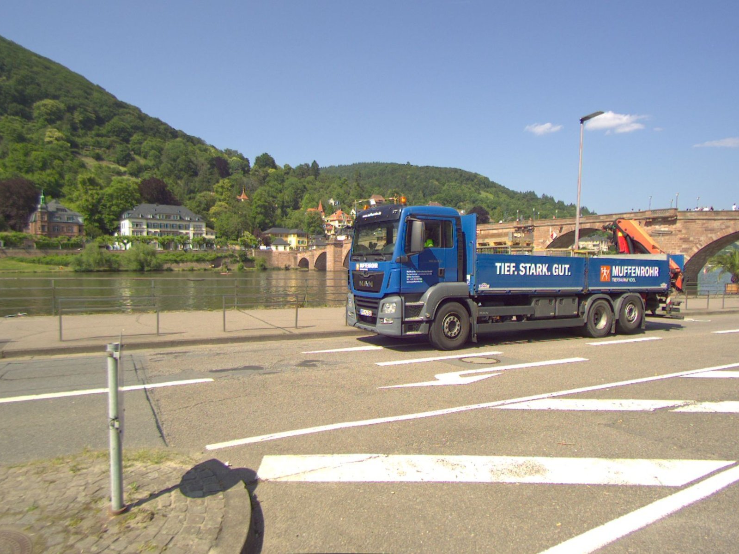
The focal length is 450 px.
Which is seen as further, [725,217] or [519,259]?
[725,217]

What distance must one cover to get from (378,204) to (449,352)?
3.56m

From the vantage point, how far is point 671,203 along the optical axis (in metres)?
79.3

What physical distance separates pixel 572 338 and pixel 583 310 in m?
1.59

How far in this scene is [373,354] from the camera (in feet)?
28.9

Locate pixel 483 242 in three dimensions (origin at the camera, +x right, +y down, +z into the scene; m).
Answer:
(2.84, -0.84, 11.54)

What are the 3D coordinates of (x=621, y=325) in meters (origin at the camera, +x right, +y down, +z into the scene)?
(7.44, 1.38, 13.88)

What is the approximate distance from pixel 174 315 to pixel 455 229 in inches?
327

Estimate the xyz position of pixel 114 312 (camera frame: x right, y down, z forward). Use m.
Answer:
(-7.55, 1.01, 13.03)

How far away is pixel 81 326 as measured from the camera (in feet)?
35.0

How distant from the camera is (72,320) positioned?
37.7 ft

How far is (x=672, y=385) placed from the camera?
21.4ft

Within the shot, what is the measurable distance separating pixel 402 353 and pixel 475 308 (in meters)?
2.38

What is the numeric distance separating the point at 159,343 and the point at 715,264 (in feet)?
176

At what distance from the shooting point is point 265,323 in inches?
472

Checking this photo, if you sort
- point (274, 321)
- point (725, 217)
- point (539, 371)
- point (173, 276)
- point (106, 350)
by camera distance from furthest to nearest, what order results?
point (725, 217) → point (173, 276) → point (274, 321) → point (106, 350) → point (539, 371)

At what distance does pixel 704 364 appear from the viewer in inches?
316

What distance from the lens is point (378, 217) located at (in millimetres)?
10303

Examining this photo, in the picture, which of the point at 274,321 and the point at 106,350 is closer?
the point at 106,350

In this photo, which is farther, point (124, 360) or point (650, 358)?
point (650, 358)

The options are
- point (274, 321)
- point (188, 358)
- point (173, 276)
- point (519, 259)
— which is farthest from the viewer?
point (173, 276)

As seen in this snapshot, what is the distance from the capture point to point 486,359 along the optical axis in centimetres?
823

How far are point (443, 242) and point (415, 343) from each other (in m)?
2.20
